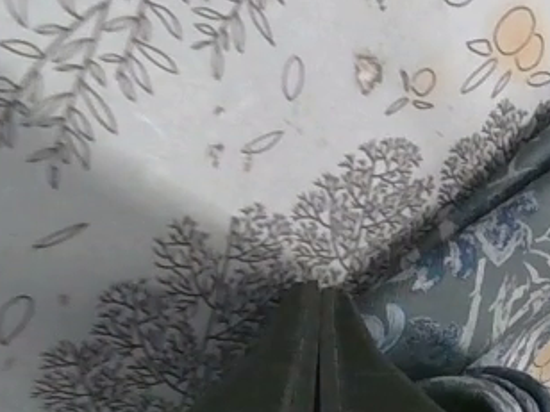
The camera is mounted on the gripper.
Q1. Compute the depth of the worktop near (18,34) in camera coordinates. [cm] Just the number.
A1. 10.8

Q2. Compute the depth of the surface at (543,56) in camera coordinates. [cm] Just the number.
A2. 16.1

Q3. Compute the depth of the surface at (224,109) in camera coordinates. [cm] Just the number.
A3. 12.8

